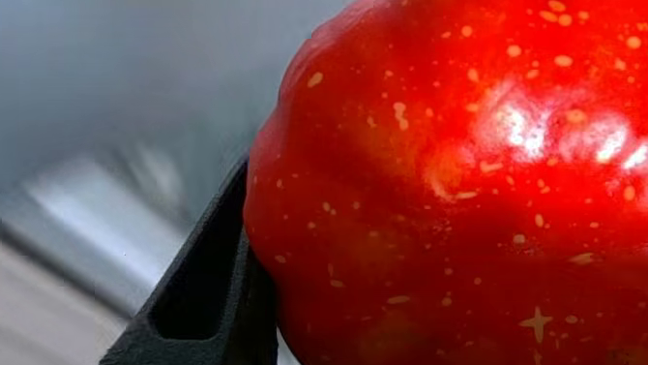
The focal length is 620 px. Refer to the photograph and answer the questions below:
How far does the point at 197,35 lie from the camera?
1.055ft

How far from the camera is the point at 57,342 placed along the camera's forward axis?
1.806ft

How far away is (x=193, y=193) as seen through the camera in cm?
49.8

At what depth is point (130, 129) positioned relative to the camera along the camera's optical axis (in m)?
0.347

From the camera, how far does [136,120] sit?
345mm

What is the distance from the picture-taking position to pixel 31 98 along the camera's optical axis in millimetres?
330

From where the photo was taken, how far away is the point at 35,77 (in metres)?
0.324

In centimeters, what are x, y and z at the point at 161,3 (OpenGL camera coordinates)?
(-7.5, 8.4, -31.0)

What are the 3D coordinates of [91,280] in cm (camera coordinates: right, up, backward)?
(-17.0, -7.2, -50.4)

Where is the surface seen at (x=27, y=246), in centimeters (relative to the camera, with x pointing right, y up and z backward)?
(-20.1, -4.4, -47.5)

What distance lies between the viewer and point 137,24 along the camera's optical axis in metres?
0.314

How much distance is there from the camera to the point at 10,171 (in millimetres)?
351
